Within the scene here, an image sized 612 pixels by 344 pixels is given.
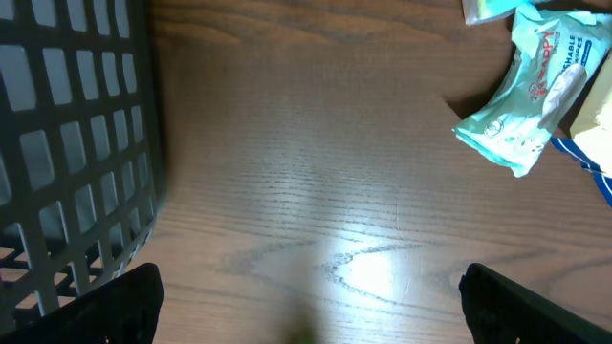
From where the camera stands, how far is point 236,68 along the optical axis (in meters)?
0.260

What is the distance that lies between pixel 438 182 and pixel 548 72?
11.3 cm

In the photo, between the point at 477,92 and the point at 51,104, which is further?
the point at 477,92

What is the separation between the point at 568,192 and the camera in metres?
0.267

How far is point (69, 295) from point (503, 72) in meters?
0.325

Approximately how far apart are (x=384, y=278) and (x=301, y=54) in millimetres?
227

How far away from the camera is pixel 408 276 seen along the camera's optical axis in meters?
0.309

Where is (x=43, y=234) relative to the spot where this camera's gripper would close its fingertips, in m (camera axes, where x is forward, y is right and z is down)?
(0.048, -0.123, -0.005)

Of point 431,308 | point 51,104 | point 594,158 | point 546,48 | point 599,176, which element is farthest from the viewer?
point 431,308

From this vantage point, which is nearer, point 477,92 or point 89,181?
point 89,181

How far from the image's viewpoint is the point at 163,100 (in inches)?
10.84

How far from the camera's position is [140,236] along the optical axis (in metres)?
0.242

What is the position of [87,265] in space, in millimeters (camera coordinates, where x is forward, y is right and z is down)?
(179, -129, 54)

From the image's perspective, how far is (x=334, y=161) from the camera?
0.278 metres

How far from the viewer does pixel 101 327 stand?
72 mm

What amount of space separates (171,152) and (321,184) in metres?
0.144

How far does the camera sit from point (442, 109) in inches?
10.05

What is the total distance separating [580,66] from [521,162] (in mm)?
72

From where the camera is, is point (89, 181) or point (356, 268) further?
point (356, 268)

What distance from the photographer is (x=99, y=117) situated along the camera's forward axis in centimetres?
18.5

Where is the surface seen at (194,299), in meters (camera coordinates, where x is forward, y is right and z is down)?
(0.344, -0.127, 0.141)

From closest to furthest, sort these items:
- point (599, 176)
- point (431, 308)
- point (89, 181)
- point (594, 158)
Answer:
1. point (89, 181)
2. point (594, 158)
3. point (599, 176)
4. point (431, 308)

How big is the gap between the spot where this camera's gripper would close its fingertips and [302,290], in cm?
24.8

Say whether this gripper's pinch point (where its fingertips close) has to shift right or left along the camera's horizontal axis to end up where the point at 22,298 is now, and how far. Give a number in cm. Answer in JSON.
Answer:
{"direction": "left", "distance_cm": 12.2}

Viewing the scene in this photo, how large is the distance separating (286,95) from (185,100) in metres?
0.091

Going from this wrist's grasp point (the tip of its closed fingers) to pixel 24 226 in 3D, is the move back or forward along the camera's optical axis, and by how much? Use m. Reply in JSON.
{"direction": "forward", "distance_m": 0.038}

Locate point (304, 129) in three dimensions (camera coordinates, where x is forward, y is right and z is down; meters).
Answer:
(0.272, -0.004, -0.038)
